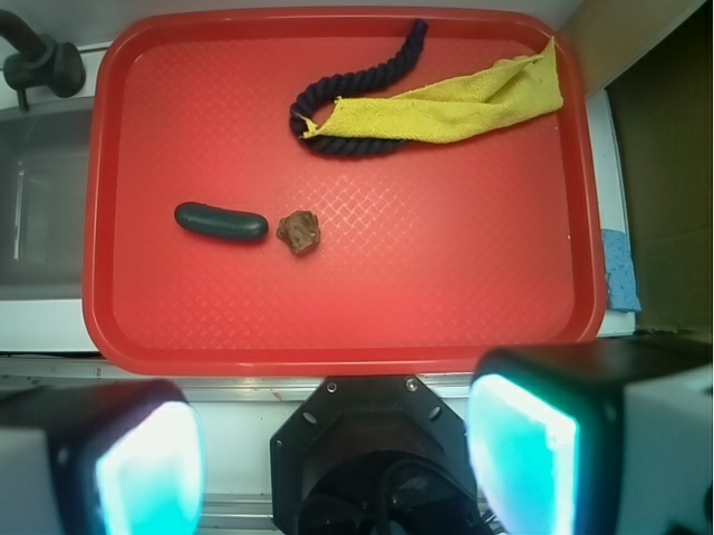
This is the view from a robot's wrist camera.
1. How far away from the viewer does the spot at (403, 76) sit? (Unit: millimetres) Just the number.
304
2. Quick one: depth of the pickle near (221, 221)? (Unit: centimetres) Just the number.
27.4
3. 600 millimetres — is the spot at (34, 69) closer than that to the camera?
yes
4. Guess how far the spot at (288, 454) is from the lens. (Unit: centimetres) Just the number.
26.4
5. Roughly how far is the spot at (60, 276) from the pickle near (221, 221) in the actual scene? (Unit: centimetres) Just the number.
17.2
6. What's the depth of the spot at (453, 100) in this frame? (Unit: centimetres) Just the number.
28.2
